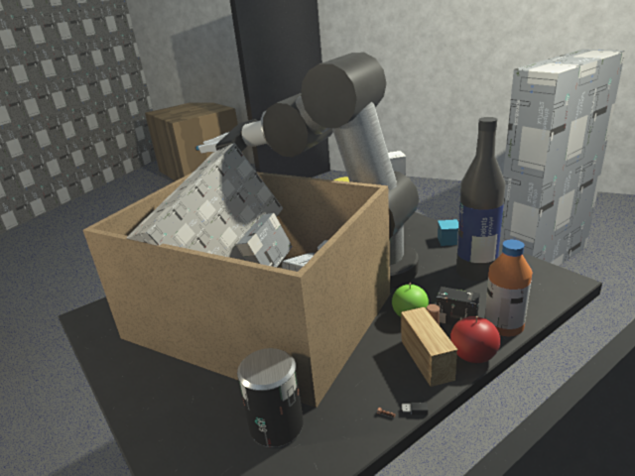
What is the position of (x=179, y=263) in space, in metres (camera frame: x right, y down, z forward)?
(-0.197, 0.036, 0.680)

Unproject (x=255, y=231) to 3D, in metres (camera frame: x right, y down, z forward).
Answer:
(-0.102, -0.011, 0.789)

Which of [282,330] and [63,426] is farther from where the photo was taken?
[63,426]

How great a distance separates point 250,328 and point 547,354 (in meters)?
1.543

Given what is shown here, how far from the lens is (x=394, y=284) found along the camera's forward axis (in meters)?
0.922

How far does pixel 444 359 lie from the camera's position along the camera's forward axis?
68.3 cm

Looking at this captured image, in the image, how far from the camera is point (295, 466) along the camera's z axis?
0.602m

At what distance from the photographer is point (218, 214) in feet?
2.532

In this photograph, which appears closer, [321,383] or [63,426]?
[321,383]

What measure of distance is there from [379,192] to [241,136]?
0.383m

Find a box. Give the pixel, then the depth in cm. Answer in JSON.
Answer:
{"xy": [456, 304], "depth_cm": 79.5}

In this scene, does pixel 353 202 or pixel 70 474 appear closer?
pixel 353 202

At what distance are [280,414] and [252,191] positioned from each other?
38.4 centimetres

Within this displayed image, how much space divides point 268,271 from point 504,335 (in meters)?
0.422

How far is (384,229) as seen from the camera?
82.7cm

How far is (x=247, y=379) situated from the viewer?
0.590 meters

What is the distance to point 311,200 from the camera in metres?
0.887

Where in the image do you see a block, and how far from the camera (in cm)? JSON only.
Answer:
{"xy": [429, 346], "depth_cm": 69.0}

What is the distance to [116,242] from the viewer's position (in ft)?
2.395
